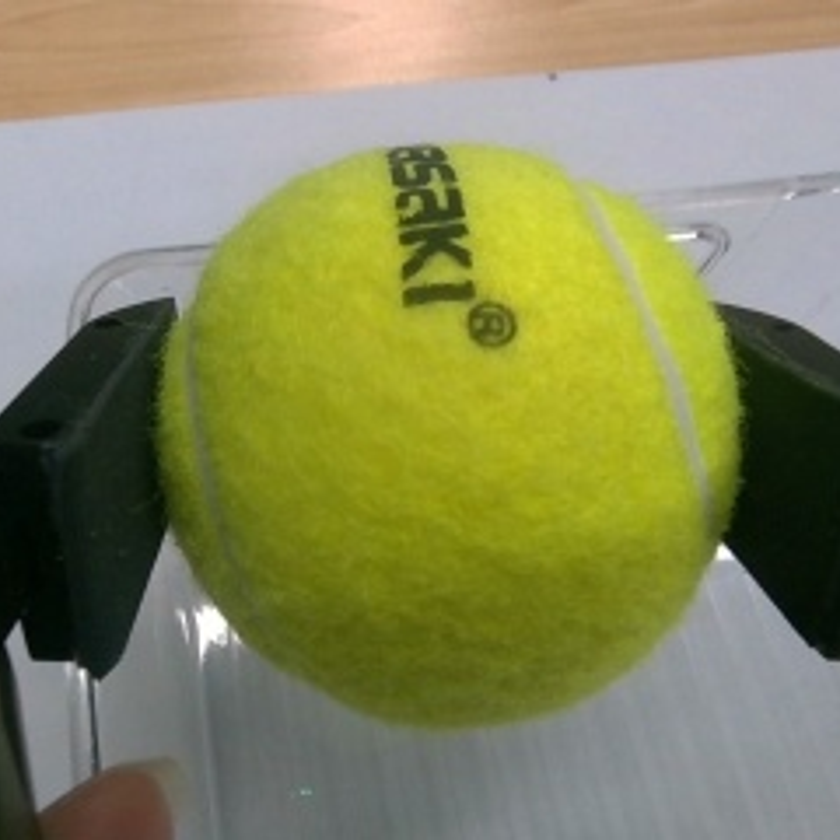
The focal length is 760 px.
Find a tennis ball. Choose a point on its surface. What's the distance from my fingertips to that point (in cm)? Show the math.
Where the fingertips would meet: pixel (418, 387), depth ≈ 10.8 cm
Tennis ball: pixel (449, 411), depth ≈ 7.3 cm
Forward = object depth - fingertip depth = 7.3 - 10.8 = -3.5 cm
Right of the fingertips ≈ 0.1 cm
Down from the fingertips ≈ 0.4 cm
Straight-line distance = sqrt(forward^2 + right^2 + down^2) = sqrt((-3.5)^2 + 0.1^2 + 0.4^2) = 3.5 cm
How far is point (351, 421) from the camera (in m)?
0.074
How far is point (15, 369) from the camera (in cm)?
19.3
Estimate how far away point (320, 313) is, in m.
0.078
